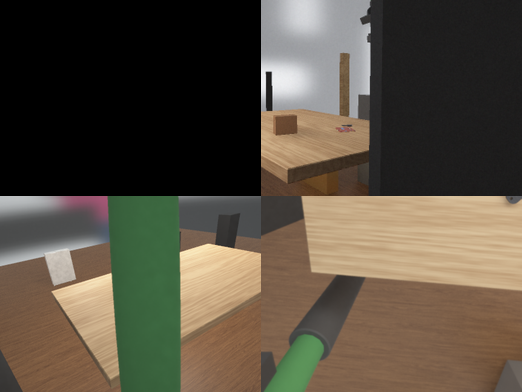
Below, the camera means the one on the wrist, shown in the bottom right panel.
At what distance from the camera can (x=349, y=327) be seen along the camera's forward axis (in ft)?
5.149

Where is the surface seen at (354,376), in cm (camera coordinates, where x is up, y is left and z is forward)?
(-66.7, 29.8, 180.0)

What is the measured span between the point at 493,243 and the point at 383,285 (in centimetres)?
105.7

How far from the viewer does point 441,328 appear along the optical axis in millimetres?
1498

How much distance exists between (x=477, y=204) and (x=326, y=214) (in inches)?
9.05

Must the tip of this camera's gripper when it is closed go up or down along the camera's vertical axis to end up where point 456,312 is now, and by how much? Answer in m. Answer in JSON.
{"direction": "down", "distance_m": 0.092}

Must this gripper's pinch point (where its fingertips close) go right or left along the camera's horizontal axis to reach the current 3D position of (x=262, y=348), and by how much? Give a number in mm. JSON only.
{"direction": "left", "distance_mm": 1024}

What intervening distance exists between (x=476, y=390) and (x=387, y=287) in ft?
3.625

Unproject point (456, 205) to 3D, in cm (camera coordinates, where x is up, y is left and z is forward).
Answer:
(13.1, -9.6, 32.9)

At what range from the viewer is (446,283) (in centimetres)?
39.0

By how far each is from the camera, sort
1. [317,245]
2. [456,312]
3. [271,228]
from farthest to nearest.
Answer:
[456,312] > [271,228] > [317,245]

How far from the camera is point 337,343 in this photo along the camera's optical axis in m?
1.651

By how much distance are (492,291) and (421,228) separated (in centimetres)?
113.6

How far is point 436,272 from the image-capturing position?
38.2 cm

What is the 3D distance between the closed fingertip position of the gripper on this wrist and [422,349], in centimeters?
157.4

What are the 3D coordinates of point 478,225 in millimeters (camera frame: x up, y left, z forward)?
(104, -133, 340)

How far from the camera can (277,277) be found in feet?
4.682

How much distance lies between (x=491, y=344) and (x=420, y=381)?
2.010 ft

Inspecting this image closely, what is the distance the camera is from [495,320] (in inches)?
56.29

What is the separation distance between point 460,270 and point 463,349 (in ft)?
4.334

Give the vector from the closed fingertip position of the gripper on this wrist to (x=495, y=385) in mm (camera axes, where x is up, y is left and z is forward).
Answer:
(-676, -788, 1617)

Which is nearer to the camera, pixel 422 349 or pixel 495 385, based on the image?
pixel 422 349

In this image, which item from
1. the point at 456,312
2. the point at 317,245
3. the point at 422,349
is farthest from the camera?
the point at 422,349

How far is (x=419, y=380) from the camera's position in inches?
69.02

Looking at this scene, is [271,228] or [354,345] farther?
[354,345]

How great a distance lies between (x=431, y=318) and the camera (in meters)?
1.468
